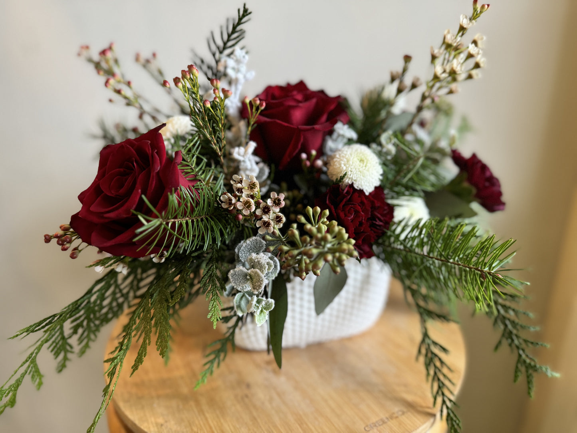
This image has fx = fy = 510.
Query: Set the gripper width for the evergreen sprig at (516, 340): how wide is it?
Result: Roughly 4.9 centimetres
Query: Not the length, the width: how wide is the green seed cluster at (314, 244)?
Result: Roughly 5.8 centimetres
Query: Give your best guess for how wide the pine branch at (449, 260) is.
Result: Roughly 6.8 centimetres
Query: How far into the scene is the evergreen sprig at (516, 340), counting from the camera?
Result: Roughly 53.3 centimetres
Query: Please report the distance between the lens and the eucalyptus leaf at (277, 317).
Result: Roughly 46.9 centimetres
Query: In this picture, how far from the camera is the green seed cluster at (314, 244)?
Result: Roughly 39.0 centimetres
